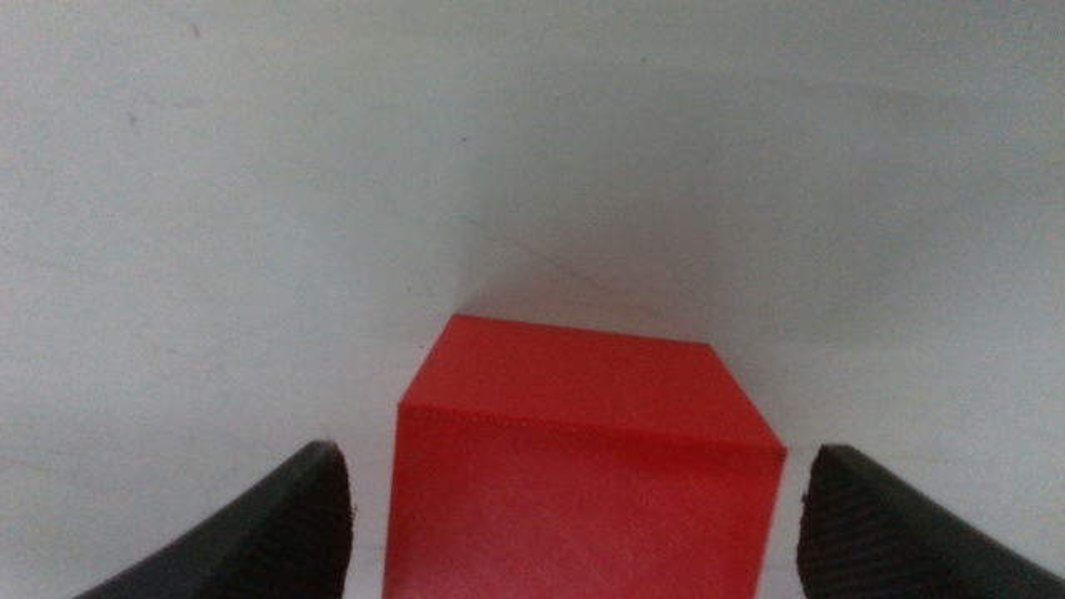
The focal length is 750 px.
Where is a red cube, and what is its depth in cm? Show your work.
Location: (589, 450)
Endpoints: (396, 454), (776, 486)
Size in pixels = sqrt((776 - 396)^2 + (486 - 454)^2) = 381 px
Physical size: about 5.4 cm
Depth = focal length * physical size / size in pixels = 750 * 5.4 / 381 = 10.6 cm
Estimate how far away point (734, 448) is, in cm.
10.6
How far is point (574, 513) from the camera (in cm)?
10.5
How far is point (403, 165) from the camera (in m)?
0.14
